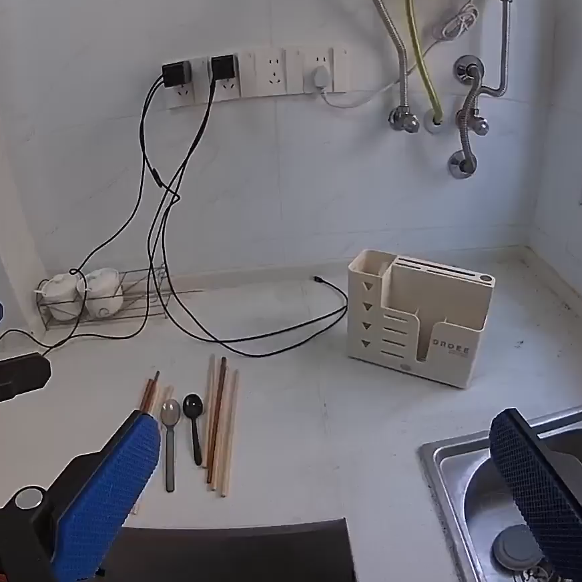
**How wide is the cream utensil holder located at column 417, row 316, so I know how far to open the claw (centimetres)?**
Best guess: 20.5 cm.

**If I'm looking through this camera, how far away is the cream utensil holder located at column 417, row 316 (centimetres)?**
Approximately 62.6 cm.

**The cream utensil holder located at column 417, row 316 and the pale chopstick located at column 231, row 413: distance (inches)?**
I'd say 12.6 in.

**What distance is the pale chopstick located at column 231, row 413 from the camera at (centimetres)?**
About 59.2 cm from the camera.

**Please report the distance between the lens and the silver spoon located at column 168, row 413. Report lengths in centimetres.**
58.0 cm.

